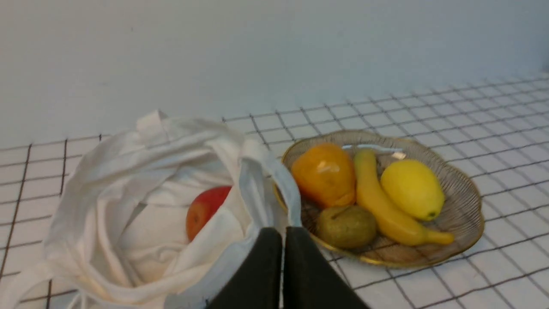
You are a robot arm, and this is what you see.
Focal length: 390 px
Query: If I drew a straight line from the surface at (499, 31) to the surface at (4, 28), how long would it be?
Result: Estimated: 79.9 cm.
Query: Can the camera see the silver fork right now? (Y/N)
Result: N.
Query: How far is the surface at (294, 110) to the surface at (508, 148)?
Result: Looks like 35.1 cm.
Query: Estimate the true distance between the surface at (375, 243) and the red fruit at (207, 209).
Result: approx 18.9 cm
